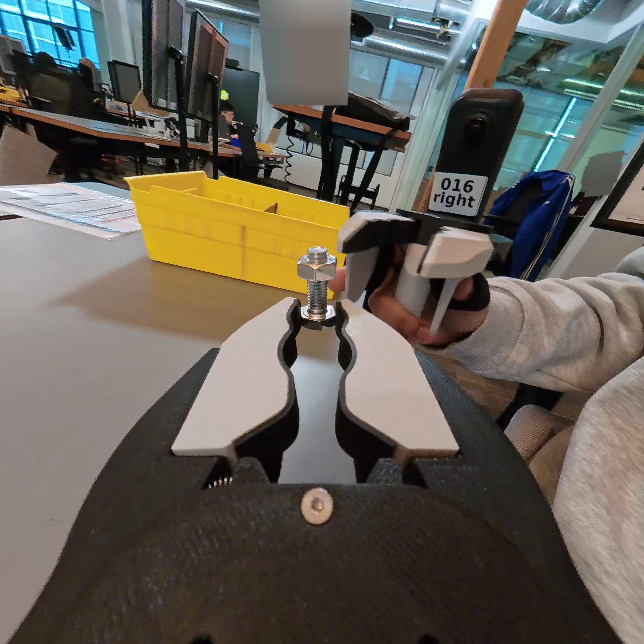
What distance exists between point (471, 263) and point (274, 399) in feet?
0.361

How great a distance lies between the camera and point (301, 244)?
346 millimetres

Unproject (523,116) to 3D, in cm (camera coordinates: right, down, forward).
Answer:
(344.9, -351.7, 462.6)

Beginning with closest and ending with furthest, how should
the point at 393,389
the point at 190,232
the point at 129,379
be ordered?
the point at 393,389 < the point at 129,379 < the point at 190,232

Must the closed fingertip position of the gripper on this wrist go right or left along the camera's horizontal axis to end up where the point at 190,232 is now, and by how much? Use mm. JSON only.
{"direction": "left", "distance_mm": 167}

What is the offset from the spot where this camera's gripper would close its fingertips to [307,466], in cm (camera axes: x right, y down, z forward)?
(-0.8, 10.7, 3.9)

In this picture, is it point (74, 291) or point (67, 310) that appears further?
point (74, 291)

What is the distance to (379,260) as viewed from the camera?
19.2 centimetres

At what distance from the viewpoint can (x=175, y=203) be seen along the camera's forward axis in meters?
0.326

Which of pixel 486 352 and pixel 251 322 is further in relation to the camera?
pixel 486 352

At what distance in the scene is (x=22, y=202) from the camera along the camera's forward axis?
1.507 feet

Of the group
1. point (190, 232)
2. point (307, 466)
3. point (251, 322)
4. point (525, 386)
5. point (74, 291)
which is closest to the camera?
point (251, 322)

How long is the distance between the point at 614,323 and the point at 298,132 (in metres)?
1.880

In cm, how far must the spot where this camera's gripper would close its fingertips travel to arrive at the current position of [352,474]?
12.3

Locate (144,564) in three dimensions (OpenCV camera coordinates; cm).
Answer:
(-2.8, 3.9, 4.3)

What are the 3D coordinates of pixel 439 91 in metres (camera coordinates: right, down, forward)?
(2.043, -4.001, 4.695)

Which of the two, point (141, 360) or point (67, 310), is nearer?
point (141, 360)

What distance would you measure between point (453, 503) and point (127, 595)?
55 millimetres

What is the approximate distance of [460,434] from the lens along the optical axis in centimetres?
6.6

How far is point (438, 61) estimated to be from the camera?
179.13 inches

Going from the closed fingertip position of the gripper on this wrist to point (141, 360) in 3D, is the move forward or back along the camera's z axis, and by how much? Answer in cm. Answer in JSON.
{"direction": "forward", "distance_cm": 8.4}

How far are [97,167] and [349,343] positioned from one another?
4.645 m

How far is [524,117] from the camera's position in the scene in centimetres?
462.8

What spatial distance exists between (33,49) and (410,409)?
28.428 feet

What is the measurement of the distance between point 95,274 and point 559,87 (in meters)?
6.435

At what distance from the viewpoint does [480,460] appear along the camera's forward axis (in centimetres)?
6.1

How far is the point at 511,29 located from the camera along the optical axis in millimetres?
1935
